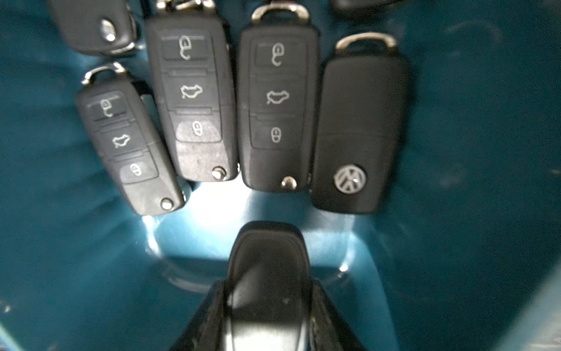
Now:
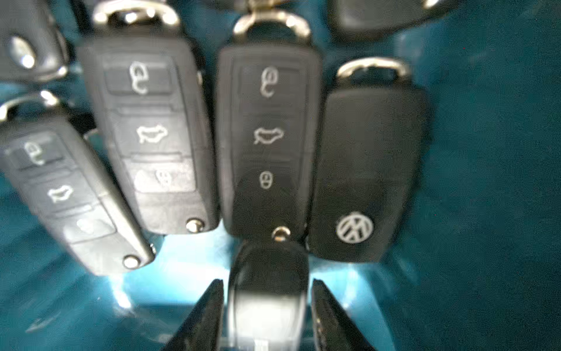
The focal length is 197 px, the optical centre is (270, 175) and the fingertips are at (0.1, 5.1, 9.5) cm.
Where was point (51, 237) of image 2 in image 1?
[110, 178]
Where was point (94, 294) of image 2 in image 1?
[133, 239]
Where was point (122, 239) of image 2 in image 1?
[162, 183]
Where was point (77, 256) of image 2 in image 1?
[127, 195]
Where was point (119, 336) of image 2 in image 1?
[149, 277]
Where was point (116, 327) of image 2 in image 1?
[147, 270]
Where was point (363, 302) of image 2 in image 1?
[361, 261]
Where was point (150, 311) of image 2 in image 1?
[174, 261]
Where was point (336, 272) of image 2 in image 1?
[337, 234]
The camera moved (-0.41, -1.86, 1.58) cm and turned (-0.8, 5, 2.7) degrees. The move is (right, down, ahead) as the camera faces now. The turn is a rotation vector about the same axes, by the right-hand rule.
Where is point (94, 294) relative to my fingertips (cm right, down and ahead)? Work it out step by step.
In image 1: (133, 239)
Lens distortion: small
With the camera's turn undone = (133, 239) rotated by (0.8, -5, -2.7) degrees = (110, 247)
Shift in y = 247 - 294 = -47 px
Pixels from centre = 247 - 175 = 72 px
Depth = (focal length * move down - pixels from centre * move ahead) / shift = (197 * (-1.86) - 72 * 1.58) / (-47) = (-366.42 - 113.76) / (-47) = -480.18 / (-47) = 10.2 cm
Right of the camera ≈ -9.1 cm
Down from the camera ≈ 5.8 cm
Offset = (right, down, depth) - fingertips = (-9.1, 5.8, 10.2) - (0.1, 5.1, 9.5) = (-9.2, 0.7, 0.7) cm
Between the fingers? no
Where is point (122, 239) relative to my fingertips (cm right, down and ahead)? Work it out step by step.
In image 1: (162, 183)
Lens distortion: small
With the camera's turn undone = (162, 183) rotated by (0.8, -5, -2.7) degrees = (139, 186)
Shift in y = 186 - 239 = -53 px
Pixels from centre = 186 - 175 = 11 px
Depth = (focal length * move down - pixels from centre * move ahead) / shift = (197 * (-1.86) - 11 * 1.58) / (-53) = (-366.42 - 17.38) / (-53) = -383.8 / (-53) = 7.2 cm
Right of the camera ≈ -5.4 cm
Down from the camera ≈ 2.2 cm
Offset = (right, down, depth) - fingertips = (-5.4, 2.2, 7.2) - (0.1, 5.1, 9.5) = (-5.5, -2.9, -2.3) cm
Between the fingers? no
